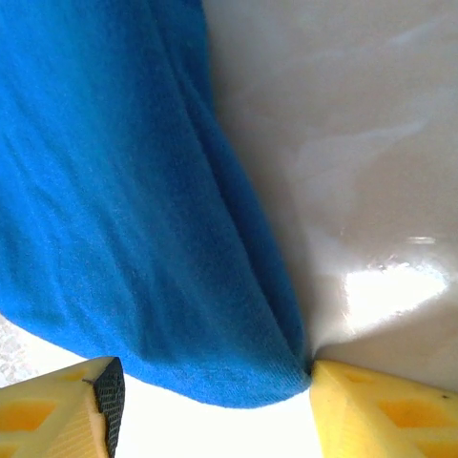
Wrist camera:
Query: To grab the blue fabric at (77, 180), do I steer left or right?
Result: left
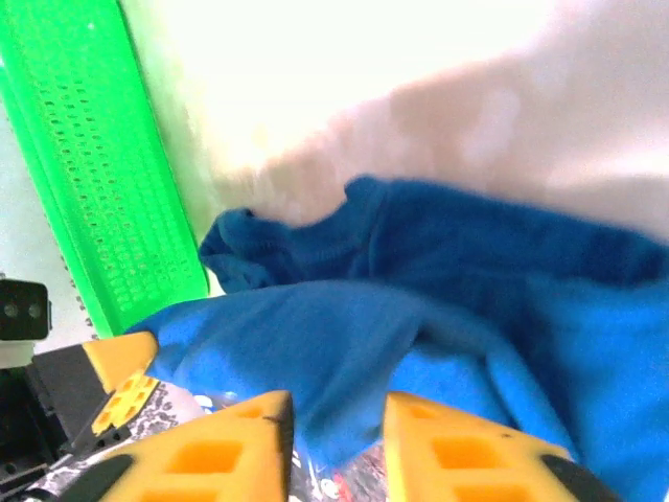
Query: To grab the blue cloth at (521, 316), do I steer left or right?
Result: right
